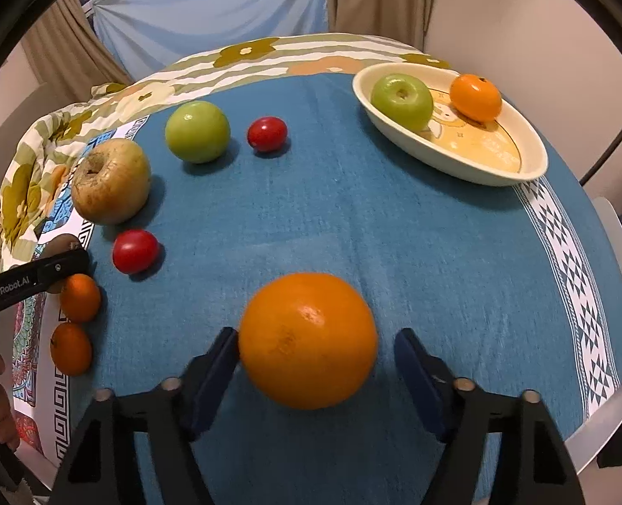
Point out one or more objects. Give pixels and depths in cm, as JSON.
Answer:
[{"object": "mandarin", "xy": [476, 97], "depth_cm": 18.0}, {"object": "desk", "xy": [357, 231], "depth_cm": 15.6}, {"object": "orange", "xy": [308, 340], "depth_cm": 8.5}, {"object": "green apple", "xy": [402, 96], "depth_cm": 15.8}, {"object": "cream bowl", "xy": [495, 175], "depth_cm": 13.6}]

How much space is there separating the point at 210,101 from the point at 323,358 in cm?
31.6

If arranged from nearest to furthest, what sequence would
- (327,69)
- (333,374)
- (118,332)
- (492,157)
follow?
1. (333,374)
2. (118,332)
3. (492,157)
4. (327,69)

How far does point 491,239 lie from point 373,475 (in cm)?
16.7

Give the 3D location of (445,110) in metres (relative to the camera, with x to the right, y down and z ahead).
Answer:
(0.144, -0.157, 0.219)

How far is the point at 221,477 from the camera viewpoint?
0.09 metres

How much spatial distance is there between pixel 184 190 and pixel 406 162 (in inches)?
7.04

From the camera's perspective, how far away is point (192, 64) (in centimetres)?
80.0

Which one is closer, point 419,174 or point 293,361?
point 293,361

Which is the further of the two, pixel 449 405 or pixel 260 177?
pixel 260 177

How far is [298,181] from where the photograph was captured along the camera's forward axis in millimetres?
179

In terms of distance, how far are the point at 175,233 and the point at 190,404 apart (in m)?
0.14

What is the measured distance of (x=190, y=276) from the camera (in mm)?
148

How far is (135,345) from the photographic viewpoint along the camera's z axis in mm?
127

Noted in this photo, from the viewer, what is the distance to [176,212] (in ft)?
0.57

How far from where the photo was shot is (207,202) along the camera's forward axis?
176 mm

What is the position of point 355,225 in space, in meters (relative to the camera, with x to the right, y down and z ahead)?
(0.028, -0.017, 0.158)

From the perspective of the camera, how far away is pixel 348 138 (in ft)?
0.66
